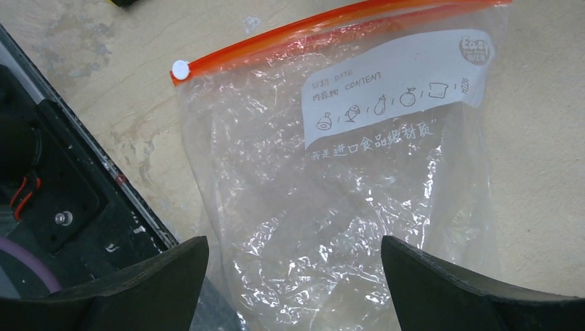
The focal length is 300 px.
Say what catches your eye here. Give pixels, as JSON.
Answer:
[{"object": "clear zip-top bag", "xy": [345, 207]}]

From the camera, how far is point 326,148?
0.243 m

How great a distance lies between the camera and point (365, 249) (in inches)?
9.03

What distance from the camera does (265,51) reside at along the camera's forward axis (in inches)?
10.21

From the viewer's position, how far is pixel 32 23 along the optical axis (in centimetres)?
31.0

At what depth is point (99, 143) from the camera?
11.04 inches

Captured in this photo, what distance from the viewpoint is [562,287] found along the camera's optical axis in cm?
20.5

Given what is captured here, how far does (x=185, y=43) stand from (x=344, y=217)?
0.213 meters

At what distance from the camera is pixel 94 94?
28.7cm

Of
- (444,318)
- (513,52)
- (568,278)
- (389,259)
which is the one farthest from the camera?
(513,52)

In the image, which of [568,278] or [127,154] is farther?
[127,154]

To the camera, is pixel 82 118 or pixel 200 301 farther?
pixel 82 118

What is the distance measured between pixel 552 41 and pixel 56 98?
1.443 ft

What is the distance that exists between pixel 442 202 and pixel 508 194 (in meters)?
0.046

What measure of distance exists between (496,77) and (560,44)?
5.1cm

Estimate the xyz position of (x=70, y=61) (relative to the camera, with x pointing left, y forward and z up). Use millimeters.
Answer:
(228, 297, 109)

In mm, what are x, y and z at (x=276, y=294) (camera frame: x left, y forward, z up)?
(17, 237, -100)

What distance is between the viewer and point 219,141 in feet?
0.851
